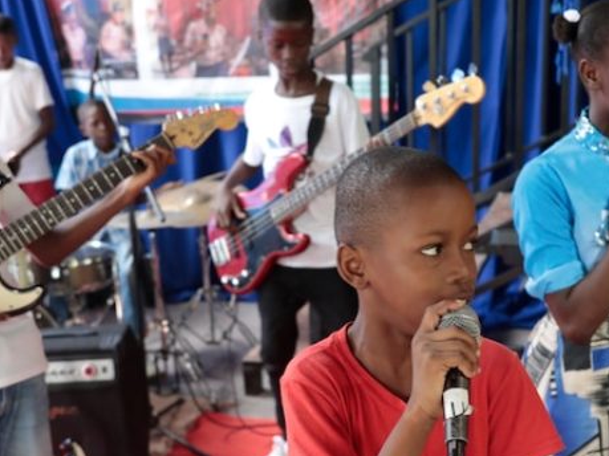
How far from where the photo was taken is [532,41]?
16.9 feet

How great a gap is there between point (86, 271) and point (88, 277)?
4 centimetres

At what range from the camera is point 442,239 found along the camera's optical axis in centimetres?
113

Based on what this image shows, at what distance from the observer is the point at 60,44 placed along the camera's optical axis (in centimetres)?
644

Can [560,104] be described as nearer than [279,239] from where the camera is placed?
No

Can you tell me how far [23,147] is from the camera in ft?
18.0

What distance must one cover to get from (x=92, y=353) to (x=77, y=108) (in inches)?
146

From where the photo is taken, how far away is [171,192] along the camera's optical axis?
4533 millimetres

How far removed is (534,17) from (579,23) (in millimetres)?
3606

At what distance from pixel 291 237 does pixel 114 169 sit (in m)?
1.05

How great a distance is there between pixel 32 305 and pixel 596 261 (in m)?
1.39

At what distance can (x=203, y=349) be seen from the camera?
5291 millimetres

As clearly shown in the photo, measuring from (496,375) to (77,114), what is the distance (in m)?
5.65

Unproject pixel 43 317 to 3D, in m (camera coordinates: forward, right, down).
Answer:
(4.48, -1.42, 0.50)

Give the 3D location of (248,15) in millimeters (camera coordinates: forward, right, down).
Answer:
(5908, -397, -1564)

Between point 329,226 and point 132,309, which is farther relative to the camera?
point 132,309

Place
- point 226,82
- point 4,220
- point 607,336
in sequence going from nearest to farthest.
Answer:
point 607,336 → point 4,220 → point 226,82

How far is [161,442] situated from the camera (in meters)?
3.81

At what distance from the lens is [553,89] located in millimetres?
5182

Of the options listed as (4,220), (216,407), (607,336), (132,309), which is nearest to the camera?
(607,336)

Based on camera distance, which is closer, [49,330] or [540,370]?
[540,370]

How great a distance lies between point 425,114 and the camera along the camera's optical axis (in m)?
3.26

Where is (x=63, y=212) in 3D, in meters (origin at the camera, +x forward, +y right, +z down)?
(2.16, -0.63, -0.04)
